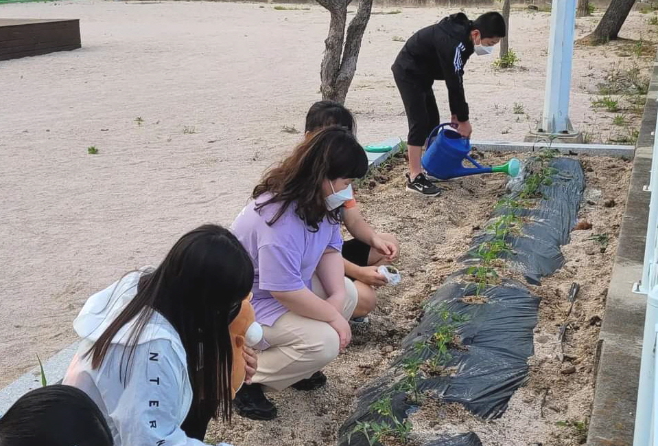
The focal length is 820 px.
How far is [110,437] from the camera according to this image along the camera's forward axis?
159 cm

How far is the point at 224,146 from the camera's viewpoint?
7586 mm

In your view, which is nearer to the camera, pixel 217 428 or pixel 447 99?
pixel 217 428

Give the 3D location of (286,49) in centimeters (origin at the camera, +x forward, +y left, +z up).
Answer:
(1499, 78, 318)

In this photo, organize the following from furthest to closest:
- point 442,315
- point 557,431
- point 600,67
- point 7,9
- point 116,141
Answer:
point 7,9 → point 600,67 → point 116,141 → point 442,315 → point 557,431

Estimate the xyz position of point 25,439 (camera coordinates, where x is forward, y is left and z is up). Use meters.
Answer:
(1.45, 0.54, -0.38)

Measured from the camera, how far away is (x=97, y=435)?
150cm

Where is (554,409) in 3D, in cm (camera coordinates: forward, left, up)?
(277, -76, -63)

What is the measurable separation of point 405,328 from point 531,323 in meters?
0.55

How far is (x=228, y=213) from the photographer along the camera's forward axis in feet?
18.0

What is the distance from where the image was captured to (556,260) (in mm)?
4164

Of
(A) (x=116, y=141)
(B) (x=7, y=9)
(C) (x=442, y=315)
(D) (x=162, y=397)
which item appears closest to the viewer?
(D) (x=162, y=397)

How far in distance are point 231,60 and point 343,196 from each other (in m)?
11.2

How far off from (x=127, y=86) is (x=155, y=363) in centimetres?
989

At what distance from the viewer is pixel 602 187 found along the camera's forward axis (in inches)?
219

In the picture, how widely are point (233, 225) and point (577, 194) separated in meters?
3.04

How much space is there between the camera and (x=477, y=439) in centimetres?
255

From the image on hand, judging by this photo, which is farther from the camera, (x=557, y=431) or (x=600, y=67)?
(x=600, y=67)

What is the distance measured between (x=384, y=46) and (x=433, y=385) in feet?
42.9

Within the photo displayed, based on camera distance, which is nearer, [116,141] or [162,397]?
[162,397]

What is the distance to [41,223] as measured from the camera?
537 centimetres

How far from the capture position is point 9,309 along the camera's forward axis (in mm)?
4070

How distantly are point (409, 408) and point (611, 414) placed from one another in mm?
634
